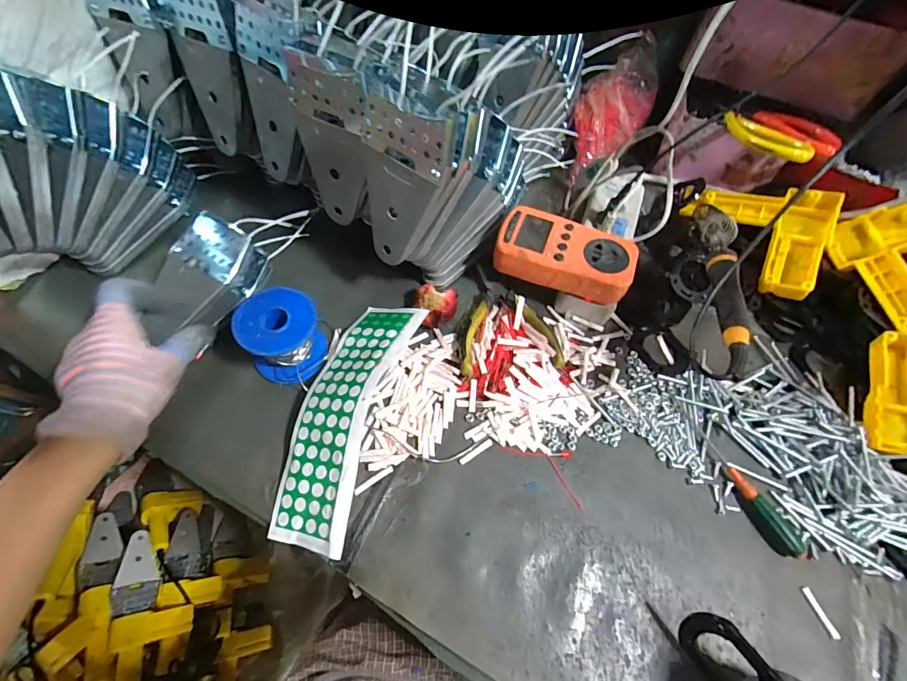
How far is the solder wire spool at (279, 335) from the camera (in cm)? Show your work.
Edges: (232, 335), (326, 335)
Physical size ~ 8.2 cm
Apparent size = 326 - 232 = 94 px
Focal length ~ 410 px
Distance = focal length * physical size / apparent size = 410 * 8.2 / 94 = 35.8 cm
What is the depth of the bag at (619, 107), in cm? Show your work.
Edges: (649, 32), (571, 181)
Physical size ~ 20.5 cm
Apparent size = sqrt((649 - 571)**2 + (181 - 32)**2) = 168 px
Distance = focal length * physical size / apparent size = 410 * 20.5 / 168 = 50.0 cm
